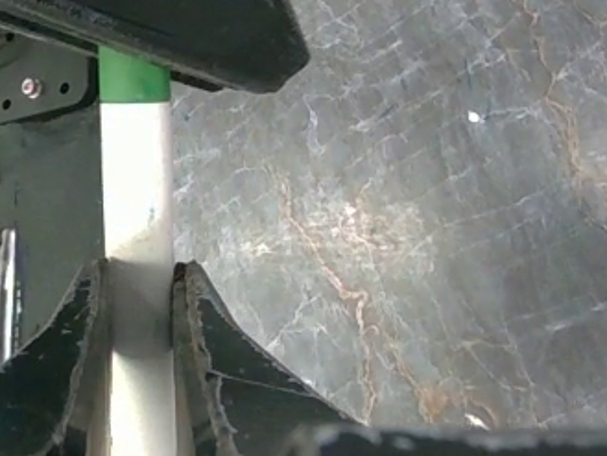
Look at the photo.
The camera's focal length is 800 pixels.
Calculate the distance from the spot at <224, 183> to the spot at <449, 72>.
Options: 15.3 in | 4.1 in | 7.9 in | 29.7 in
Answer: 4.1 in
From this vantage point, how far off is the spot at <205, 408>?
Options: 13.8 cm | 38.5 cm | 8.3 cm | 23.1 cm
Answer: 8.3 cm
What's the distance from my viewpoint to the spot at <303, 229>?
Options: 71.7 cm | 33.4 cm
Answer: 33.4 cm
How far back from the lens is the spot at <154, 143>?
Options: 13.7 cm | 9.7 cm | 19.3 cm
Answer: 13.7 cm
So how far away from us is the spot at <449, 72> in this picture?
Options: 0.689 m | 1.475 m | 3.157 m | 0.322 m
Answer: 0.322 m
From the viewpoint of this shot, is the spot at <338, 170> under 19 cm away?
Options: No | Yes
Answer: No
